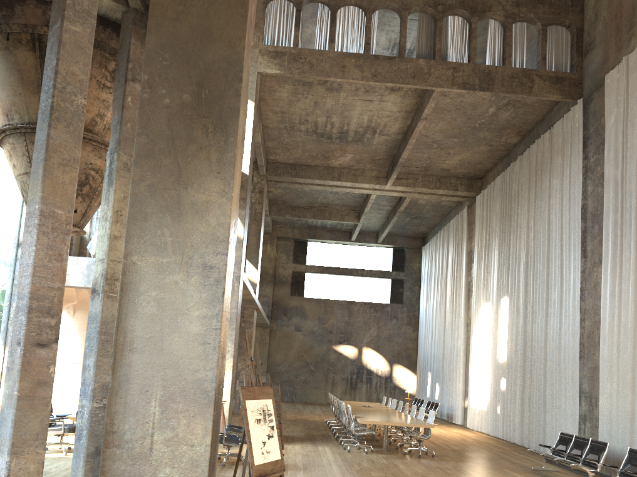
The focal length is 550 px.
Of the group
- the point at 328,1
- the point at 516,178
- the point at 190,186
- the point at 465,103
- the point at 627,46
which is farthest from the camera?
the point at 516,178

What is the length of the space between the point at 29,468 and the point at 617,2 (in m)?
14.4

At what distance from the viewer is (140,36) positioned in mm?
7675

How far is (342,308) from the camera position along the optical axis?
1159 inches

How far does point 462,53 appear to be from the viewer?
14633 mm

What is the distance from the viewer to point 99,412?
6.51 m

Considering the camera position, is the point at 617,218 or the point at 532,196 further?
the point at 532,196

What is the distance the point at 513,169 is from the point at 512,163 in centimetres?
24

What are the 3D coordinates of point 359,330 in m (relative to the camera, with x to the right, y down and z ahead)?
(2.22, 4.95, 29.19)

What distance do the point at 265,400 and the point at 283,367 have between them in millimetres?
23236

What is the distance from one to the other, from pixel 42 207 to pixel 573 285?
1165 centimetres

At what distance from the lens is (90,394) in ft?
21.3

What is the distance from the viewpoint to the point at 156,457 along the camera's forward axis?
210 inches

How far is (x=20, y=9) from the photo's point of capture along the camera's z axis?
772 cm

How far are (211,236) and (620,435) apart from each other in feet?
30.0

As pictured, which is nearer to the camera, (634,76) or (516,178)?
(634,76)

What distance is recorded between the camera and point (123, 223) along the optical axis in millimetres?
7109

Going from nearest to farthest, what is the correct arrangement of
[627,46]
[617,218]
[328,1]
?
[617,218] → [627,46] → [328,1]

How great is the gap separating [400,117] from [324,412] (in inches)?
495

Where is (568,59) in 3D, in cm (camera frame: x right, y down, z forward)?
(637, -450, 1477)

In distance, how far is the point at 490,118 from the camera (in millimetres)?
16603

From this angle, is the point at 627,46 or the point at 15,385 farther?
the point at 627,46

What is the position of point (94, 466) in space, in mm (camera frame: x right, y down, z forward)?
(-2716, 2754, 6371)
